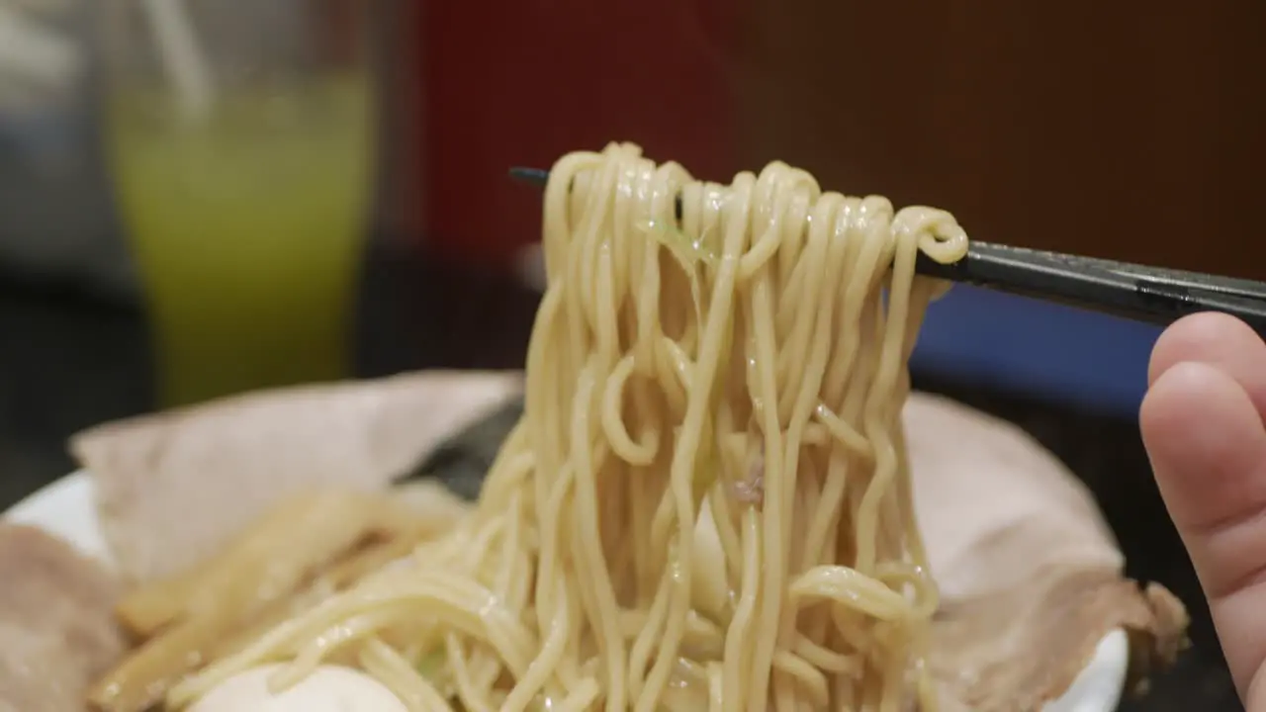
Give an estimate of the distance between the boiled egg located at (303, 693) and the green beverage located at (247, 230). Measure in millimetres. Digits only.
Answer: 204
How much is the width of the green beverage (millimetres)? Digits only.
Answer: 62
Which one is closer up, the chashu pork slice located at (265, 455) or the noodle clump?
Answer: noodle clump
